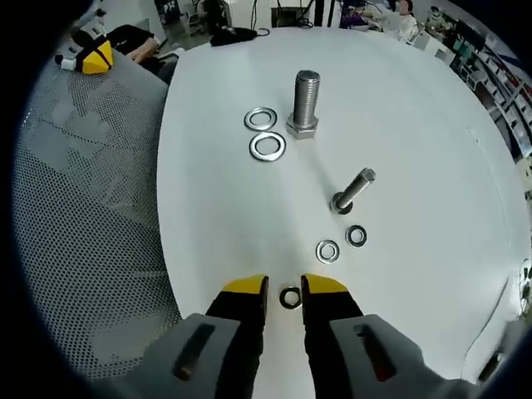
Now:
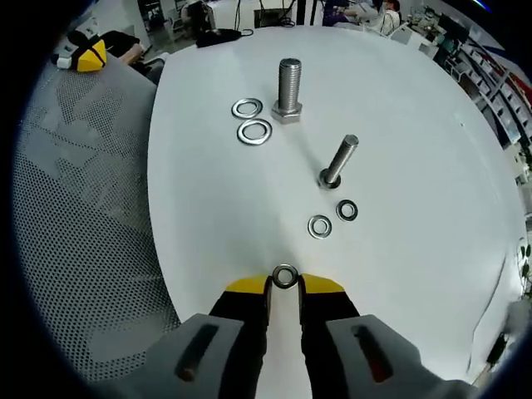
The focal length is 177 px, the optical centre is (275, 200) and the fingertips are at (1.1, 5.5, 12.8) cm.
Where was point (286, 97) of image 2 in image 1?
[302, 112]
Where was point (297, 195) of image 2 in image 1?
[307, 218]
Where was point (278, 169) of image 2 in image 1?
[290, 189]
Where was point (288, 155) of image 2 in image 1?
[301, 174]
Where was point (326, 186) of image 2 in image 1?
[337, 211]
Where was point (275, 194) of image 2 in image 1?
[286, 215]
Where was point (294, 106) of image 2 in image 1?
[310, 122]
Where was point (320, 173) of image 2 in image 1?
[333, 196]
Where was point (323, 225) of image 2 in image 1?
[331, 250]
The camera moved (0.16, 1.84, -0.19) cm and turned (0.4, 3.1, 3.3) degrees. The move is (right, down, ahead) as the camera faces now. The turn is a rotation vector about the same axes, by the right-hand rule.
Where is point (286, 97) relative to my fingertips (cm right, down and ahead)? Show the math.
Same point in image 1: (302, 112)
Lens distortion: too large to triangulate
Depth ≈ 14.1 cm
Right of the camera ≈ 0.9 cm
Down from the camera ≈ -9.3 cm
From the fingertips = (right, down, depth) − fingertips = (0.9, -9.3, 14.1) − (1.1, 5.5, 12.8) = (-0.2, -14.8, 1.3) cm
Between the fingers? no
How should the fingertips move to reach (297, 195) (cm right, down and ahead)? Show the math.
Same point in image 1: (307, 218)
Lens distortion: small
With the camera's turn undone = (307, 218) rotated by (-0.4, -3.1, -3.3) degrees = (298, 218)
Parallax in y = 218 − 195 = 23 px
Pixels from centre = 218 − 200 = 18 px
Depth = (focal length × move down − pixels from centre × move ahead) ÷ parallax = (177 × 1.84 − 18 × (-0.19)) ÷ 23 = (325.68 − (-3.42)) ÷ 23 = 329.1 ÷ 23 = 14.3 cm
Right of the camera = (x − centre x) × depth ÷ focal length = (297 − 275) × 14.3 ÷ 177 = 1.8 cm
Down from the camera = (y − centre y) × depth ÷ focal length = (195 − 200) × 14.3 ÷ 177 = -0.4 cm
From the fingertips = (right, down, depth) − fingertips = (1.8, -0.4, 14.3) − (1.1, 5.5, 12.8) = (0.7, -5.9, 1.5) cm
Between the fingers? no
